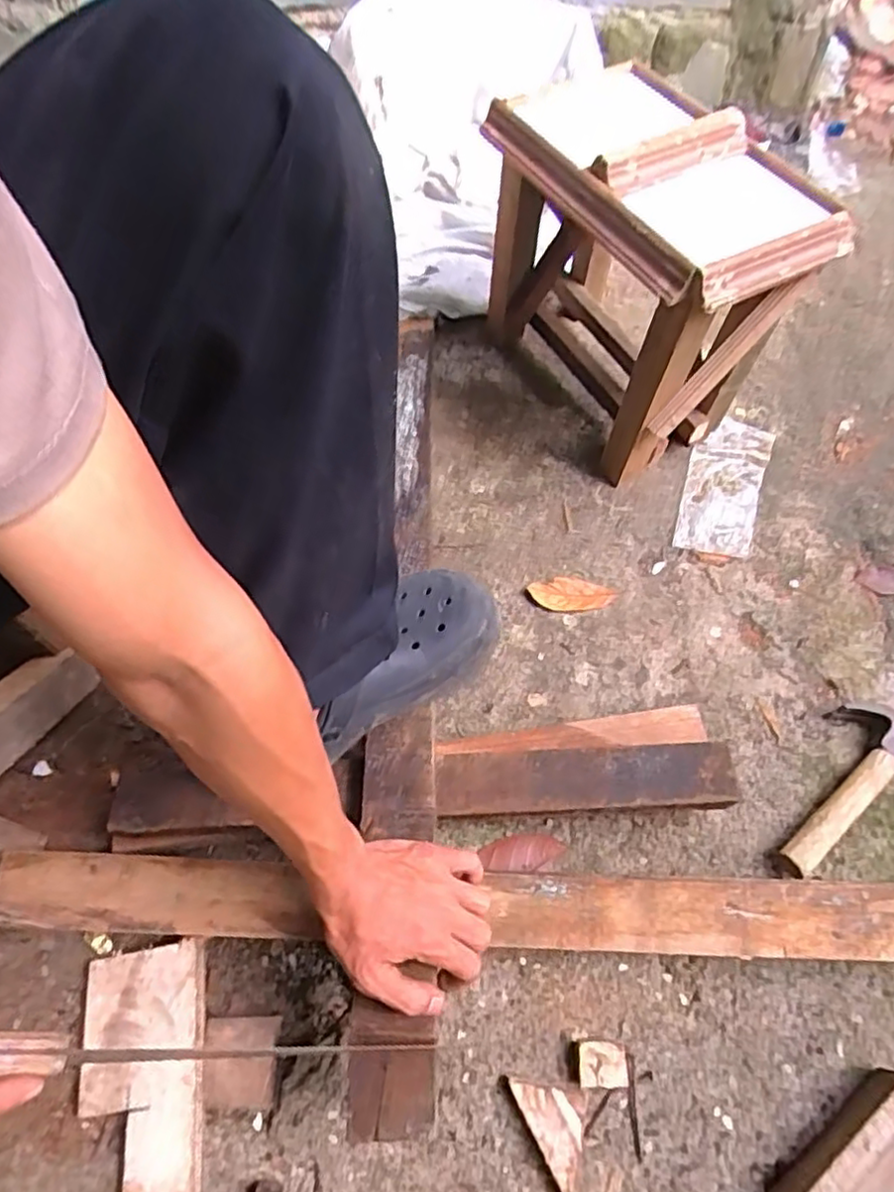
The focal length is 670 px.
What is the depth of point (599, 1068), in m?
0.537
